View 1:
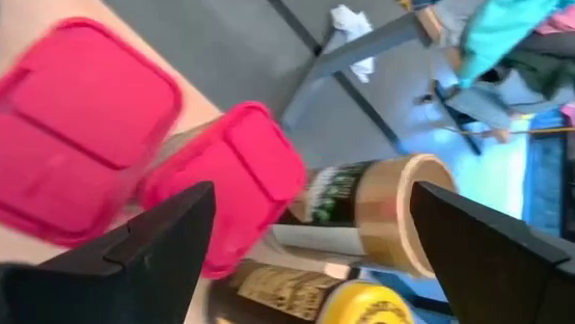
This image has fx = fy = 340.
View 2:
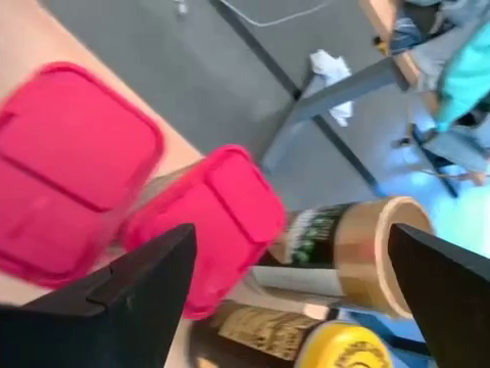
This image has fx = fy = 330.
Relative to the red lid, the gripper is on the right.
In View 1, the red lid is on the left.
